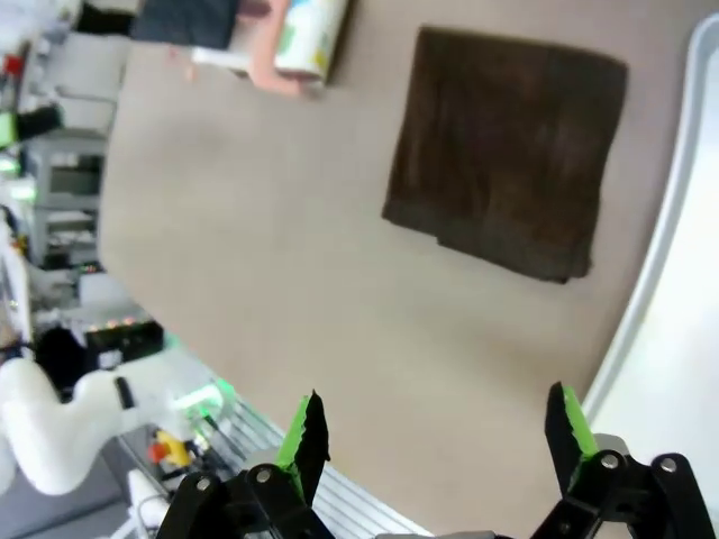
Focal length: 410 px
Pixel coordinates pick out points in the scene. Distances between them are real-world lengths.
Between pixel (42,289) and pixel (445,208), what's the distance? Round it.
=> Somewhere around 211 cm.
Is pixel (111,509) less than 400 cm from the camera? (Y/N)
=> Y.
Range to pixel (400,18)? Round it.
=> Roughly 29 cm from the viewpoint.
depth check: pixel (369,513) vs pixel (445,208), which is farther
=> pixel (369,513)
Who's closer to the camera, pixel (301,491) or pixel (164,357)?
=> Pixel (301,491) is closest.
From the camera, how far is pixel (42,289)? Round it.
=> I'd estimate 163 cm.
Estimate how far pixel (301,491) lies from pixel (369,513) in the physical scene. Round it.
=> About 53 cm, straight-line.
